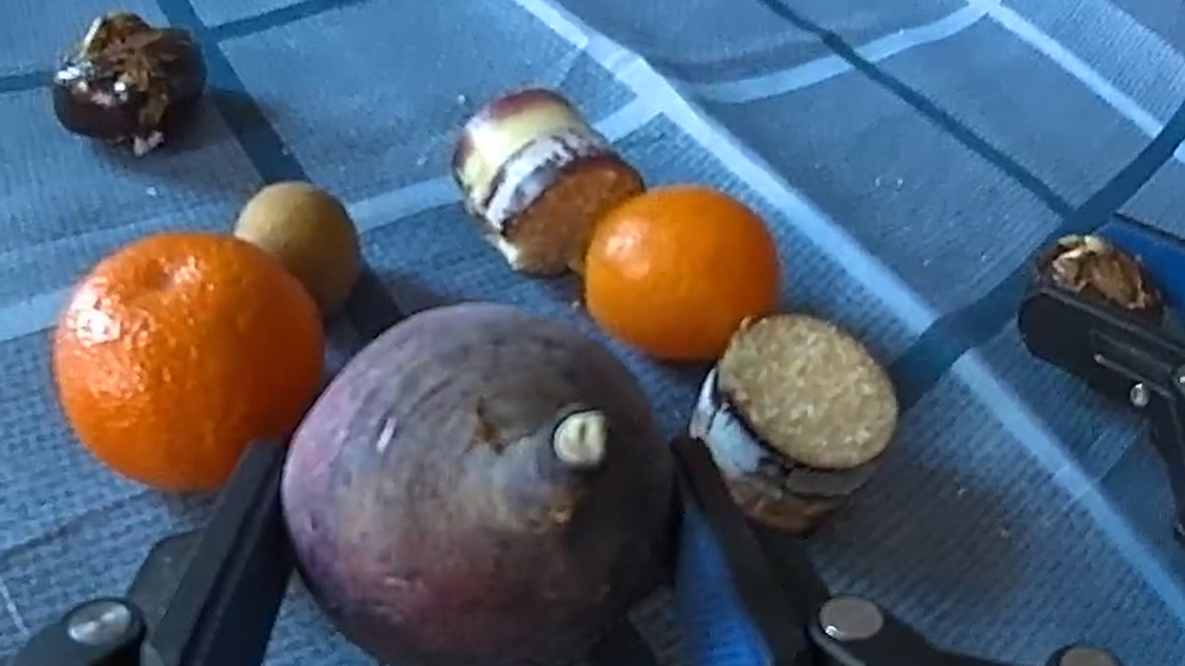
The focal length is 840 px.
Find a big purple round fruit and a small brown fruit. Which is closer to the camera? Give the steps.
Big purple round fruit: at (481, 494), depth ~ 8.8 cm
Small brown fruit: at (302, 242), depth ~ 16.2 cm
Depths: 8.8 < 16.2
Closer: big purple round fruit
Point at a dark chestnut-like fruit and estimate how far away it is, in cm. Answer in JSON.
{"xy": [130, 95], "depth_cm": 19.6}
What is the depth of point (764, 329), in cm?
14.0
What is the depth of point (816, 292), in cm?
18.3
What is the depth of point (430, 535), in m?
0.088
